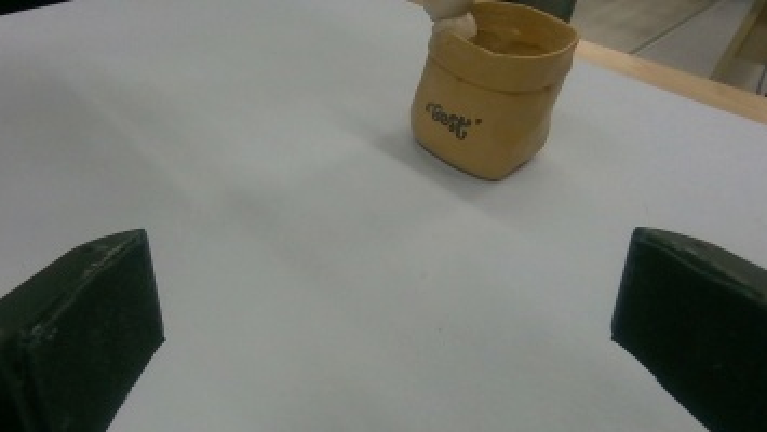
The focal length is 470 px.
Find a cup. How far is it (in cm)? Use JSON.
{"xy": [491, 102], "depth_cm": 25.0}
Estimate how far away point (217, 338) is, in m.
0.206
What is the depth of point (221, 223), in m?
0.258
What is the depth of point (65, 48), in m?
0.423
